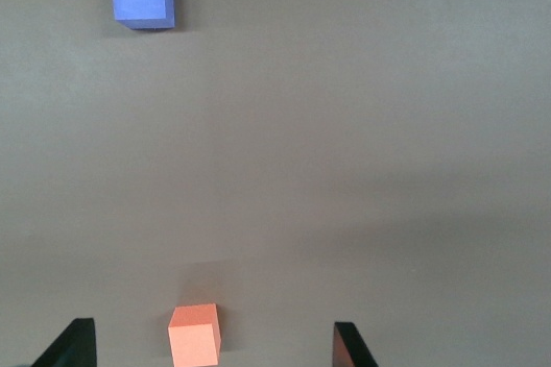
To point straight at the sky-blue block, the robot's hand shifts in its camera picture up.
The TCP must translate sideways to align with the sky-blue block, by 10.2 cm left.
The fingertips would come level with the sky-blue block after a forward move of 32.5 cm.
